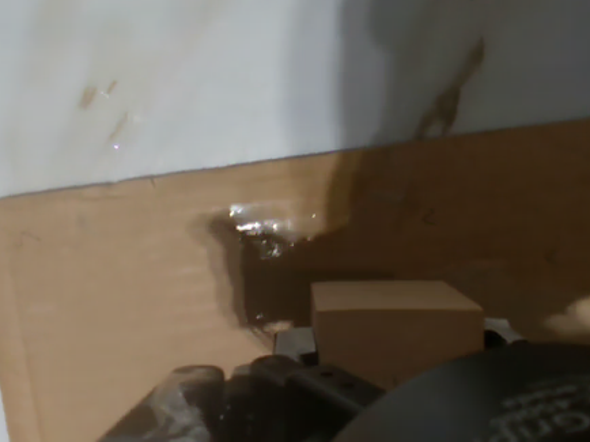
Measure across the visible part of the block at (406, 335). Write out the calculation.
Physical size ~ 4.4 cm
Endpoints: (314, 335), (483, 335)
Apparent size = 483 - 314 = 169 px
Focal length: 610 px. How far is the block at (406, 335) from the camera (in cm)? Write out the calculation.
Depth = focal length * physical size / apparent size = 610 * 4.4 / 169 = 15.9 cm
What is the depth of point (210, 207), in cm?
24.8
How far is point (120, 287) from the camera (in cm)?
25.0
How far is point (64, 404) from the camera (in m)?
0.254
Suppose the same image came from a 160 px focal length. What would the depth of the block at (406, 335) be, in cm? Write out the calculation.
Depth = focal length * physical size / apparent size = 160 * 4.4 / 169 = 4.2 cm
